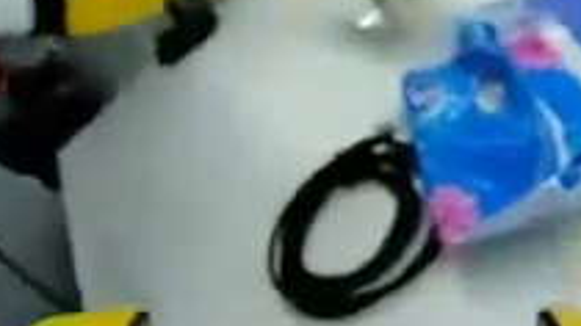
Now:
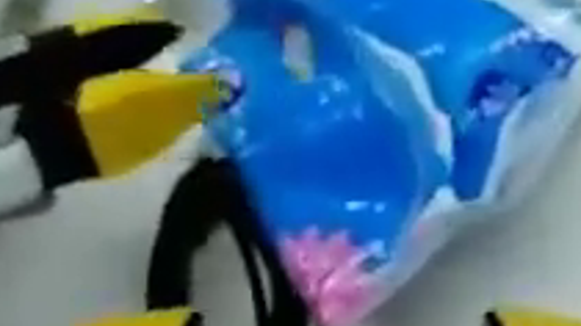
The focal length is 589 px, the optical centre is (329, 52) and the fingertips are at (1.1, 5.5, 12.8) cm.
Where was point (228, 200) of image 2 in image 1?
[391, 164]
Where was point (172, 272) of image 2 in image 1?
[315, 195]
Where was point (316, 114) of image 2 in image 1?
[486, 134]
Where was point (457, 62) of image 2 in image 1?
[580, 139]
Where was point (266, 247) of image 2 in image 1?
[409, 197]
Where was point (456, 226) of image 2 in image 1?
[544, 208]
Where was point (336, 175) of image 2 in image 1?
[481, 169]
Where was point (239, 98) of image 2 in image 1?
[434, 106]
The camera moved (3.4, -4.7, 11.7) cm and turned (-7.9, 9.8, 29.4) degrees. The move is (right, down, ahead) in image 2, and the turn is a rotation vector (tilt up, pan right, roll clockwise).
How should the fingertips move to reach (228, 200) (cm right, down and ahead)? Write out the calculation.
In image 1: (391, 164)
Lens distortion: small
Without the rotation = (391, 164) rotated by (7.9, -9.8, -29.4) degrees = (320, 66)
Disparity in y = 66 - 200 = -134 px
Pixels from centre = 66 - 52 = 14 px
Depth = (focal length × move down - pixels from centre × move ahead) / disparity = (589 × (-4.7) - 14 × 11.7) / (-134) = (-2768.3 - 163.8) / (-134) = -2932.1 / (-134) = 21.9 cm
Right of the camera ≈ -3.9 cm
Down from the camera ≈ 5.7 cm
Offset = (right, down, depth) - fingertips = (-3.9, 5.7, 21.9) - (1.1, 5.5, 12.8) = (-5.0, 0.2, 9.1) cm
If I closed now, would that point be between the fingertips? no
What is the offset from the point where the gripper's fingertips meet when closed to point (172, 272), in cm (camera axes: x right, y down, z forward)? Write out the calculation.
In image 1: (315, 195)
Lens distortion: too large to triangulate
Depth ≈ 23.9 cm
Right of the camera ≈ -6.9 cm
Down from the camera ≈ 9.7 cm
Offset = (right, down, depth) - fingertips = (-6.9, 9.7, 23.9) - (1.1, 5.5, 12.8) = (-8.0, 4.2, 11.1) cm
If I closed now, would that point be between the fingertips? no
